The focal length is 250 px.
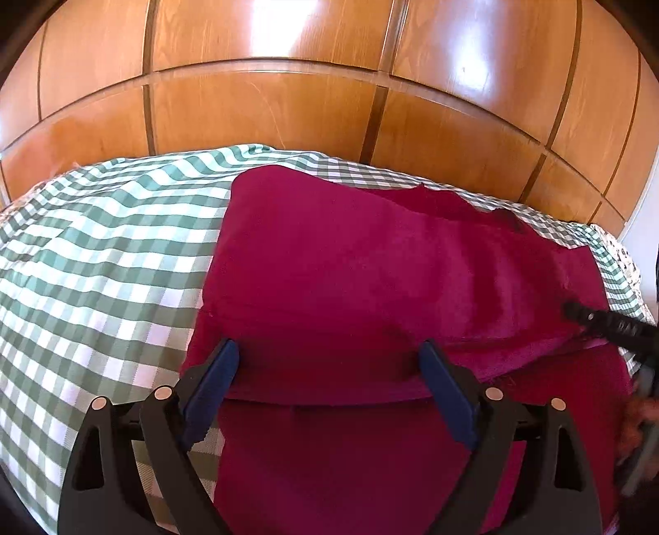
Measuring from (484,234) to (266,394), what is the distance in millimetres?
174

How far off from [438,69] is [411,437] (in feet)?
1.49

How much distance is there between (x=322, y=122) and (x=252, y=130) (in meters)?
0.11

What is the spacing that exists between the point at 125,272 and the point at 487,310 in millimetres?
250

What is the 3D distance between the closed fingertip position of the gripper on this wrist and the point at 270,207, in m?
0.08

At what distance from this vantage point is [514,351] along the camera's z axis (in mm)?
113

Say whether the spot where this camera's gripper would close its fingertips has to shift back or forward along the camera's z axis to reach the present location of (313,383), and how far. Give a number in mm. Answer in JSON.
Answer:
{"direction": "back", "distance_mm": 27}

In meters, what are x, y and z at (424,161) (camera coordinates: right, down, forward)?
(0.166, -0.198, 0.395)

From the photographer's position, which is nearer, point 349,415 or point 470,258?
point 349,415

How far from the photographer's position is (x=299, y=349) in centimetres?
10.9

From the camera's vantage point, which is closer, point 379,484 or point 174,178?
point 379,484

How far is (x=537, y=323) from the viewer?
124mm

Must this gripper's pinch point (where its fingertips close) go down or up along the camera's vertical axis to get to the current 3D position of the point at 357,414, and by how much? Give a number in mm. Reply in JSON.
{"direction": "down", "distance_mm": 31}

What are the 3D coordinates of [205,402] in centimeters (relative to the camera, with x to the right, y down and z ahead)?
(-4.3, 4.4, 7.1)

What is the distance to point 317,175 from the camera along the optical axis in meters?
0.29

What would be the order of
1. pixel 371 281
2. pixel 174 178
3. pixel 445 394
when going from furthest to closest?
pixel 174 178 > pixel 371 281 > pixel 445 394

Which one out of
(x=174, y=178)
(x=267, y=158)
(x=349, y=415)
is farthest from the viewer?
(x=267, y=158)

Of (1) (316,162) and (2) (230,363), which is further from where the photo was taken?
(1) (316,162)

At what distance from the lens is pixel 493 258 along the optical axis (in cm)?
14.7

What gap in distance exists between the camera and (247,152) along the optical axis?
31.4cm

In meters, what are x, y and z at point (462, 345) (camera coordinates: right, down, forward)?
(0.069, 0.038, 0.116)

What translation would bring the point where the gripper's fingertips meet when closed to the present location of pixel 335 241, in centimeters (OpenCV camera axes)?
(0.3, -5.2, 0.5)

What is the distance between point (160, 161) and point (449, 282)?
40.8 centimetres

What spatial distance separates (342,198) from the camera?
0.16 metres

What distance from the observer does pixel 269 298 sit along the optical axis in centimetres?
11.5

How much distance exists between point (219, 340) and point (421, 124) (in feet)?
1.37

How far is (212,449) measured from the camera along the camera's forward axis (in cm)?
8.6
